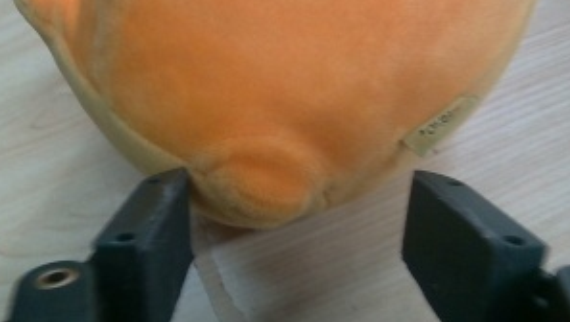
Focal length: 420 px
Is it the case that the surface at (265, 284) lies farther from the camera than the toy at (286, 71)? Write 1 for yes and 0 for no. 1
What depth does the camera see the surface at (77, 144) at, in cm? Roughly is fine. 17
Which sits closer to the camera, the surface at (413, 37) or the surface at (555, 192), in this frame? surface at (413, 37)
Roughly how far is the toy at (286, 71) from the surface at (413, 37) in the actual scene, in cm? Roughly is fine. 4
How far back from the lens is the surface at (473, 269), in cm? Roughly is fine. 8
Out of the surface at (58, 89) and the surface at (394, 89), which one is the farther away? surface at (58, 89)
